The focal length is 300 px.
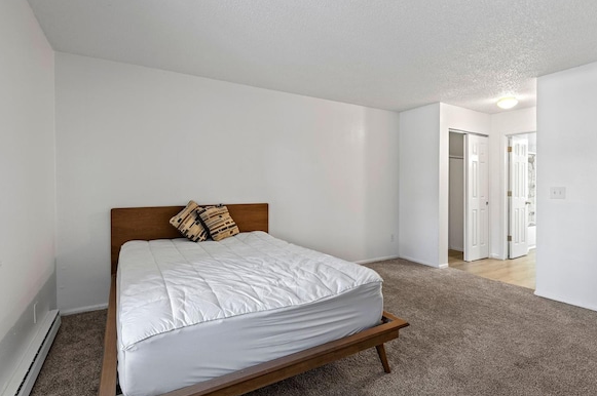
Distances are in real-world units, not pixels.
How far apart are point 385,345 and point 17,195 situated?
106 inches

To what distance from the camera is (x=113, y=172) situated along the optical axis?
2918 mm

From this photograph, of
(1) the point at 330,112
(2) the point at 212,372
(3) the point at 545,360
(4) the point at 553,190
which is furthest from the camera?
(1) the point at 330,112

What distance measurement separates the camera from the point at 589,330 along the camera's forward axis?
2525 mm

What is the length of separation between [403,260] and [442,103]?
95.7 inches

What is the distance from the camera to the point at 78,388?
1747 millimetres

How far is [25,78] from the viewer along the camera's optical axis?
202 cm

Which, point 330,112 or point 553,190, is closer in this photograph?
point 553,190

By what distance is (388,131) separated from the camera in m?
4.89

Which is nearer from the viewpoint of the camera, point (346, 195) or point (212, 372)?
point (212, 372)

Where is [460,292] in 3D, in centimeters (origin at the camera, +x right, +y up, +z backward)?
(181, -106, -337)

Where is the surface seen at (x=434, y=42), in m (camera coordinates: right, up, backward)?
(1.15, 1.32, -2.59)

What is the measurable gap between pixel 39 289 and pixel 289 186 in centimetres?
269

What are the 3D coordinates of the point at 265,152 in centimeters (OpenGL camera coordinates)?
(-42, 58, -379)

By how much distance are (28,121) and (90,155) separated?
79 centimetres

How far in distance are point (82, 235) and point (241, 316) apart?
2276 mm

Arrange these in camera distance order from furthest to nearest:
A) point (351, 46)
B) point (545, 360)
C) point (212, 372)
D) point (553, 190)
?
point (553, 190) → point (351, 46) → point (545, 360) → point (212, 372)

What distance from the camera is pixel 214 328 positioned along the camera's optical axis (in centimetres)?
132

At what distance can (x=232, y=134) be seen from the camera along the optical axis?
356 cm

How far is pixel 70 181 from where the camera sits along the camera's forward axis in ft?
8.98

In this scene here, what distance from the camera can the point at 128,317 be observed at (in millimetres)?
1283

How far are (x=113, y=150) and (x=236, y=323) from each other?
242cm

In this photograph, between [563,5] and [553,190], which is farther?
[553,190]
